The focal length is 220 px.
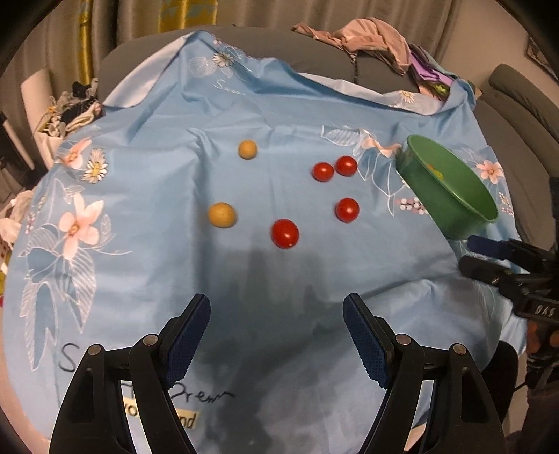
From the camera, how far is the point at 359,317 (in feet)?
0.30

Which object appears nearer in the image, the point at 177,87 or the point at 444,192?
the point at 444,192

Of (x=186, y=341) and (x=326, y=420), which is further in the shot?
(x=326, y=420)

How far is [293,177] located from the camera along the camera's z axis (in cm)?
27.6

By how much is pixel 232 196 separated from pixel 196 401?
206 millimetres

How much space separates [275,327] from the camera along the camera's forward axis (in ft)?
0.53

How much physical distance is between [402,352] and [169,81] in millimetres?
609

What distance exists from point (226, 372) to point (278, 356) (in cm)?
4.1

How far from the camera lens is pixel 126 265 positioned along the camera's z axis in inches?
6.60

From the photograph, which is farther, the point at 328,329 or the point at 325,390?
the point at 328,329

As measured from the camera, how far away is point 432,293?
0.532 ft

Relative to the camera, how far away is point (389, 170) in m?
0.28

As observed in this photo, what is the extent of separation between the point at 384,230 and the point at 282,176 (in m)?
0.15

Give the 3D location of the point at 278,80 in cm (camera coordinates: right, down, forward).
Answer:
(-0.1, -41.0, 44.4)

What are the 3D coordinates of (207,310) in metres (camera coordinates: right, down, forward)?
(-0.038, 0.038, 0.106)

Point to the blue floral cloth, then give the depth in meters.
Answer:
(146, 195), 0.218 meters

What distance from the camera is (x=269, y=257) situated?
0.658ft

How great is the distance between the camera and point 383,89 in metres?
0.50
